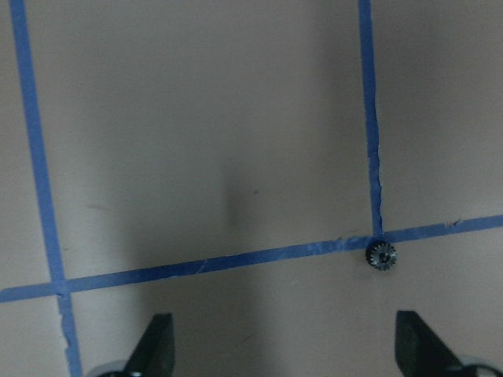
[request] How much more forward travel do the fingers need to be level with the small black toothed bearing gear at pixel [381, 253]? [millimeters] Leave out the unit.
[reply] 116
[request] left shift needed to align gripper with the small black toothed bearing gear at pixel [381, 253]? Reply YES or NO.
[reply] NO
